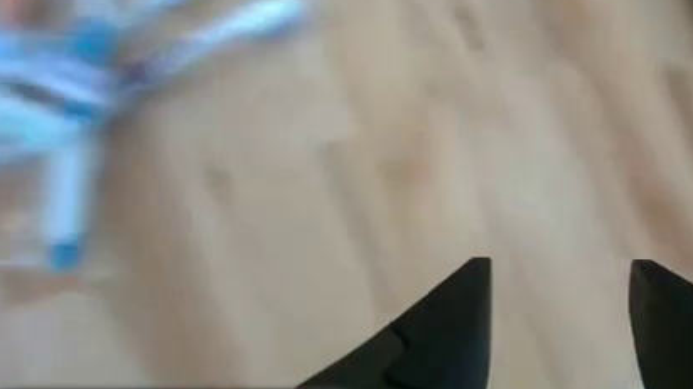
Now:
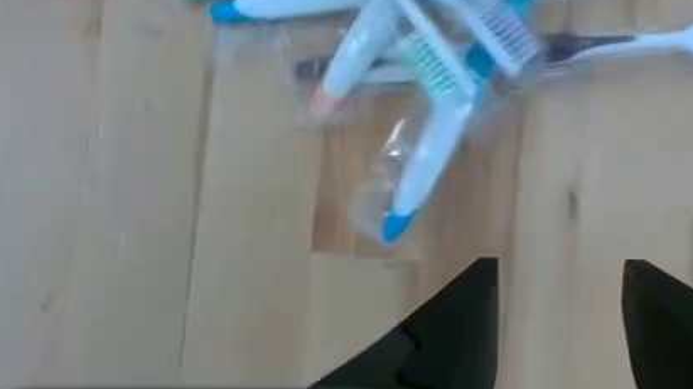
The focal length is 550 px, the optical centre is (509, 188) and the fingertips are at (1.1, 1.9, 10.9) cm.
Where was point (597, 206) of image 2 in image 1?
[238, 169]
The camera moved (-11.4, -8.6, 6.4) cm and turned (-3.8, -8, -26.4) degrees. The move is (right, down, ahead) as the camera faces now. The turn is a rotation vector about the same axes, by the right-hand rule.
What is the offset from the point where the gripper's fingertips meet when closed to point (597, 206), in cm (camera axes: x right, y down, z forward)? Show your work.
In image 1: (238, 169)
Lens distortion: small
With the camera's turn undone = (238, 169) rotated by (3.8, 8, 26.4) degrees = (365, 39)
Shift in x = 365 − 597 = -232 px
Pixels from centre = 365 − 509 = -144 px
Depth = (focal length × move right − pixels from centre × move ahead) / shift = (550 × (-11.4) − (-144) × 6.4) / (-232) = (-6270 − (-921.6)) / (-232) = -5348.4 / (-232) = 23.1 cm
Right of the camera = (x − centre x) × depth / focal length = (597 − 509) × 23.1 / 550 = 3.7 cm
Down from the camera = (y − centre y) × depth / focal length = (206 − 188) × 23.1 / 550 = 0.8 cm
From the fingertips = (right, down, depth) − fingertips = (3.7, 0.8, 23.1) − (1.1, 1.9, 10.9) = (2.6, -1.1, 12.2) cm
Between the fingers? no
